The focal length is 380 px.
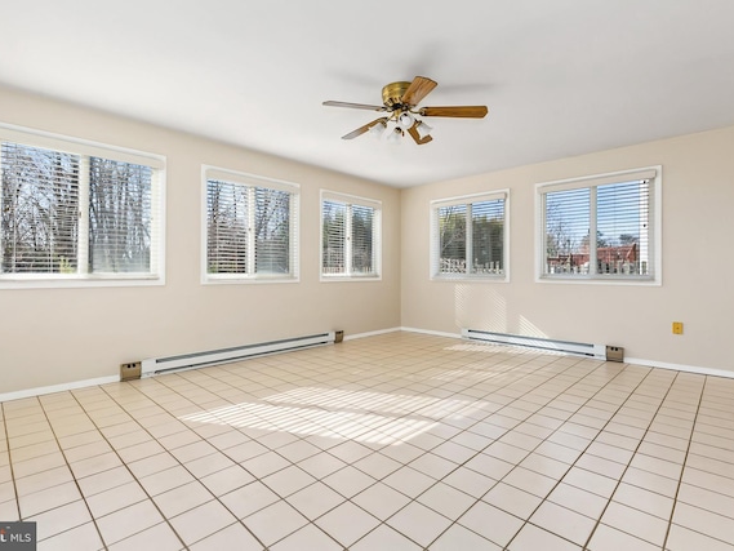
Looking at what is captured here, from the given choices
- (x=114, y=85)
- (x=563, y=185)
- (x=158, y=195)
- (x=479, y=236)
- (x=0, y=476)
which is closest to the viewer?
(x=0, y=476)

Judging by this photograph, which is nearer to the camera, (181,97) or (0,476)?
(0,476)

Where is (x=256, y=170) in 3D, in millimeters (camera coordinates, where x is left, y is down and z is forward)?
(1486, -1397, 5012)

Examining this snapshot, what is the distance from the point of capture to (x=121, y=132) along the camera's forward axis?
3858 mm

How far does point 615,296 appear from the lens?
4914 millimetres

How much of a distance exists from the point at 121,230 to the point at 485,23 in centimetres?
383

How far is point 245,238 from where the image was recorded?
4978mm

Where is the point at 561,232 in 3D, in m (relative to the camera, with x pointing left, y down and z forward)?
(-2.79, -0.61, 5.45)

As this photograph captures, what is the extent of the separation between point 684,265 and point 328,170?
188 inches

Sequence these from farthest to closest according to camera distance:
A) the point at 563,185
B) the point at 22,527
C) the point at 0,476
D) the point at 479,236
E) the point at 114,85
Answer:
the point at 479,236 → the point at 563,185 → the point at 114,85 → the point at 0,476 → the point at 22,527

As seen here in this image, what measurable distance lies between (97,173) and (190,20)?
2.19 meters

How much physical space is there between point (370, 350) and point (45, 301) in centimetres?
379

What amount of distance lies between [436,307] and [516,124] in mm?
3486

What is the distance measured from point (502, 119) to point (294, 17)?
2409 millimetres

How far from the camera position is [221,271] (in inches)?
186

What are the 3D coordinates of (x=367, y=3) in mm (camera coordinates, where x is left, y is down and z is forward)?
(1, -1630, 2257)

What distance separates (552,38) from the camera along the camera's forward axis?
2584 mm

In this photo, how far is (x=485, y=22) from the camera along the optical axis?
2.42 meters

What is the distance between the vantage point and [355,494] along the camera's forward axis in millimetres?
1947

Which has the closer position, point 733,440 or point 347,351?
point 733,440

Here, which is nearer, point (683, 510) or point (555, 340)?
point (683, 510)

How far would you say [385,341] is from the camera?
20.4 feet

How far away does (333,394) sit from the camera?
11.6 ft
